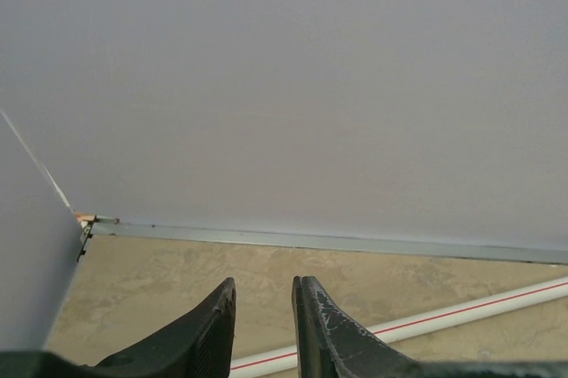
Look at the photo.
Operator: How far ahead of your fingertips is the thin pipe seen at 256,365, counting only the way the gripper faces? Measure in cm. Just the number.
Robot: 10.1
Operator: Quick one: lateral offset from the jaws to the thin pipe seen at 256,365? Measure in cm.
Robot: left: 3.5
